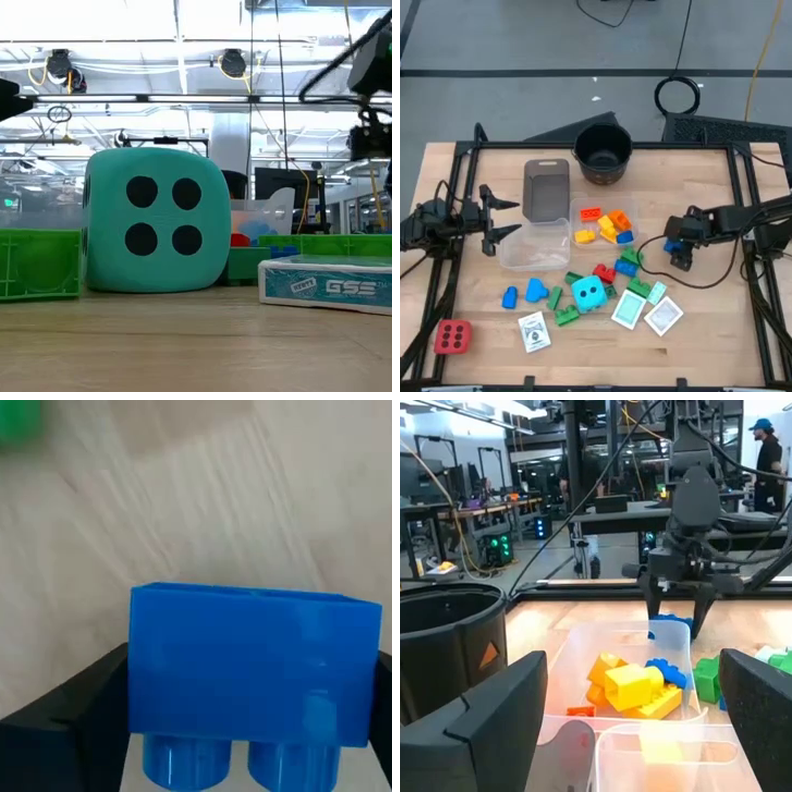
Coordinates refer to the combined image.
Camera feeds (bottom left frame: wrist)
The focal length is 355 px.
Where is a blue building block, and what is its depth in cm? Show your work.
Pixel: (254, 671)
Endpoints: (129, 684), (372, 698)
Apparent size = √((372 - 129)² + (698 - 684)²) = 243 px
Real size ≈ 5.9 cm
Distance from the camera = focal length · real size / apparent size = 355 · 5.9 / 243 = 8.6 cm
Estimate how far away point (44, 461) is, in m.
0.126
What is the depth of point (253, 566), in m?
0.126
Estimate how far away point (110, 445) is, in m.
0.126
